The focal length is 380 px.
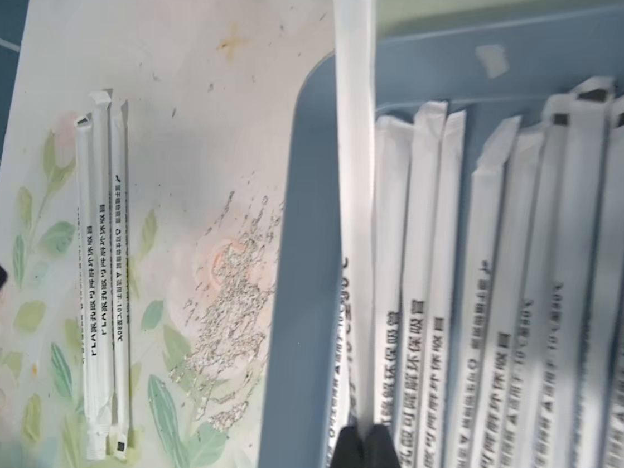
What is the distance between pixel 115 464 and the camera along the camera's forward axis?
0.293 m

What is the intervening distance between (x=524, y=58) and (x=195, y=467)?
0.275 metres

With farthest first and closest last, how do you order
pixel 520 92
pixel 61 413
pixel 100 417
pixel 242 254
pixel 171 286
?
pixel 61 413
pixel 100 417
pixel 171 286
pixel 242 254
pixel 520 92

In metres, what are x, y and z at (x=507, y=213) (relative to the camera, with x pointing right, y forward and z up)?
(0.079, 0.144, 0.008)

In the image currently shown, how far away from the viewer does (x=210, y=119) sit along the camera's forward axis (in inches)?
10.12

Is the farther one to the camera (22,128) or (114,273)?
(22,128)

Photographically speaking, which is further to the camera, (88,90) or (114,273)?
(88,90)

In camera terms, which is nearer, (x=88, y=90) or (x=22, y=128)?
(x=88, y=90)

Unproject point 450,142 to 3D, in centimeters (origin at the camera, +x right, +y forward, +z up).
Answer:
(6.0, 15.5, 3.7)

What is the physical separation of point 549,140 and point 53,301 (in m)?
0.386

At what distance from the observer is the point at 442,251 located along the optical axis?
0.511 feet

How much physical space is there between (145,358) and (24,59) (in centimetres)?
32.1

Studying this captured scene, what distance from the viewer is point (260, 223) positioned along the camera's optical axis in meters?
0.230

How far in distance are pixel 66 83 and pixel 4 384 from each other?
10.43 inches

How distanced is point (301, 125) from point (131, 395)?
0.748 ft

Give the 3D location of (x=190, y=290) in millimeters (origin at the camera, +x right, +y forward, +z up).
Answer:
(-77, 259, -34)

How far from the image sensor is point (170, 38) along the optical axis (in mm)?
284

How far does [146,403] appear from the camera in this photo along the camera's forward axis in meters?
0.278

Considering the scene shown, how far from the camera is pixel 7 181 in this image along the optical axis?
410 mm

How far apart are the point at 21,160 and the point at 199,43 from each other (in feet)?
0.811

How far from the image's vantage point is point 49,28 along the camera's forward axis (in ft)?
1.250

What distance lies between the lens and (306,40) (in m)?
0.217

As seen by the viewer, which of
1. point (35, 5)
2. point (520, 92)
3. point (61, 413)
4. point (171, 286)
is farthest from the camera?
point (35, 5)
